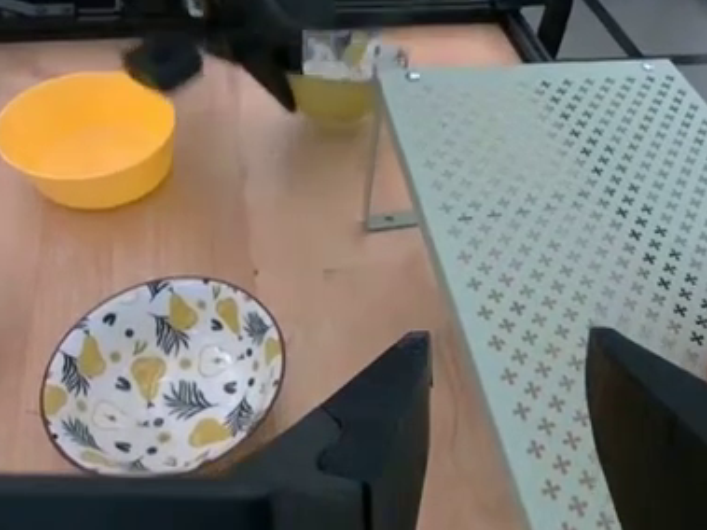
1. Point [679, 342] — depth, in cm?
26.0 cm or so.
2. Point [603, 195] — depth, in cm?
Looks like 31.5 cm.
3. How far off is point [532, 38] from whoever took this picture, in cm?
The camera is 62.0 cm from point [532, 38].
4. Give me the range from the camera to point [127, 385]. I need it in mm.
378 mm from the camera.
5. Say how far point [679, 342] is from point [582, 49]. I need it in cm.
222.4 cm
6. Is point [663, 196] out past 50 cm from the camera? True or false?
False.
